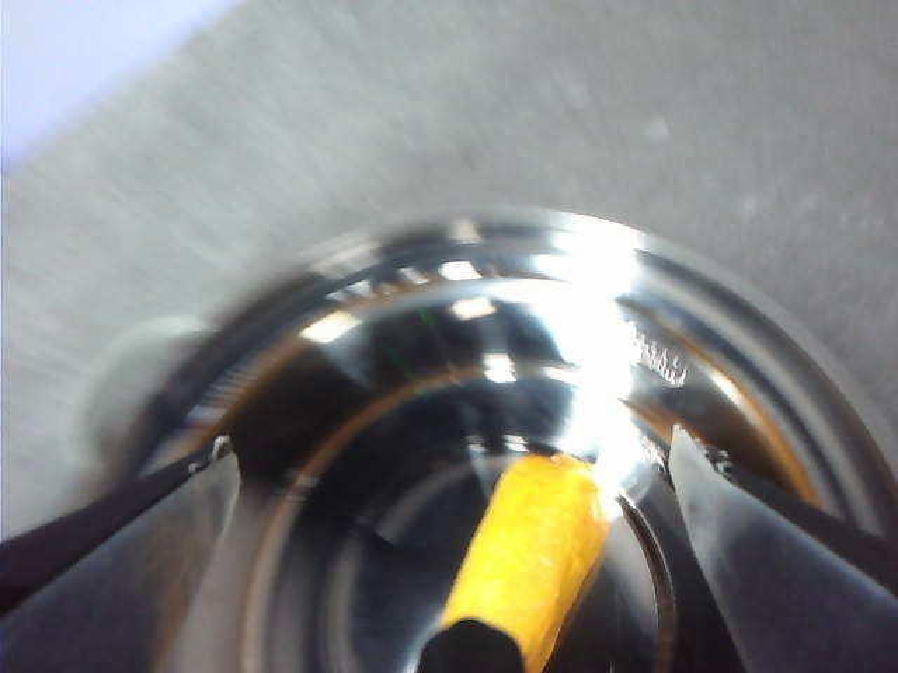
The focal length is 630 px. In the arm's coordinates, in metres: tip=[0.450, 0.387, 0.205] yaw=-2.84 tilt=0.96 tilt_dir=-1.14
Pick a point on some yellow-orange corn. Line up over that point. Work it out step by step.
Yellow-orange corn: at (532, 547)
Going straight down, the gripper lands at: (505, 562)
Gap right in the image ≈ 0.009 m
Gap up in the image ≈ 0.005 m
Image right, in the arm's axes = (cos(yaw), sin(yaw)) = (cos(-2.84), sin(-2.84)) = (-0.955, -0.297)
Image up, in the arm's axes = (-sin(yaw), cos(yaw)) = (0.297, -0.955)
Move = gap right × image right + gap up × image up = 0.009 × (-0.955, -0.297) + 0.005 × (0.297, -0.955) = (-0.007, -0.007) m
Target = tip + move = (0.450, 0.387) + (-0.007, -0.007) = (0.443, 0.380) m
Length of the move = √((-0.007)² + (-0.007)²) = 0.010 m
Lined up before the move (within 0.02 m)? 0.010 < 0.02, so yes
